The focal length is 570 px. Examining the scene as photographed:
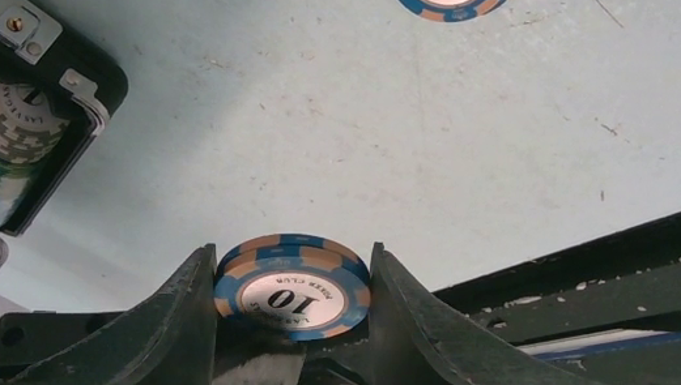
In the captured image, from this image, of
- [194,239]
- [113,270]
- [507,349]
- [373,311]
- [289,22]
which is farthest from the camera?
[113,270]

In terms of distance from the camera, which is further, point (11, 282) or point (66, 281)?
point (11, 282)

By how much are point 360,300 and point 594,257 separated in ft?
0.643

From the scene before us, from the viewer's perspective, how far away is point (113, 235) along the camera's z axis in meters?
0.419

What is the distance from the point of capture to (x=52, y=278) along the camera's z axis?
533mm

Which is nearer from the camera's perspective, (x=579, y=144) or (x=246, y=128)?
(x=579, y=144)

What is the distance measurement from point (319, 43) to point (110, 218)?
0.805 ft

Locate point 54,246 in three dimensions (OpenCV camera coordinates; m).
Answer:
(-0.247, 0.046, 0.468)

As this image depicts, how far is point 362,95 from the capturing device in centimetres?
24.1

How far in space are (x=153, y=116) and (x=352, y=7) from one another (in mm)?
134

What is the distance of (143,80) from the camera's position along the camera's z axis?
10.59 inches

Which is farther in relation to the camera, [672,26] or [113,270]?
[113,270]

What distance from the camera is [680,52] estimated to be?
0.191 meters

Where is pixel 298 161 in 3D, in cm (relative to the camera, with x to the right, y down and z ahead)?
(-2.2, -1.6, 28.8)

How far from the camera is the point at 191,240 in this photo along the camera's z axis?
0.389 m

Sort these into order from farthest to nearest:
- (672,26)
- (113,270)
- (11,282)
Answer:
1. (11,282)
2. (113,270)
3. (672,26)

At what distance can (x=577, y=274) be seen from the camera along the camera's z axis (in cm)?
30.3

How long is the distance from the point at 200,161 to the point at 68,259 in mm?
246

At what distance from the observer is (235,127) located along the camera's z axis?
0.280 m

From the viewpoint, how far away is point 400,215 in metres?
0.302

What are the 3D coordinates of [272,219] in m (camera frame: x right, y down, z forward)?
(-0.042, 0.017, 0.340)

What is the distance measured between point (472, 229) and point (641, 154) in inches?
3.52

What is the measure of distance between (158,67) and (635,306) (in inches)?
10.71
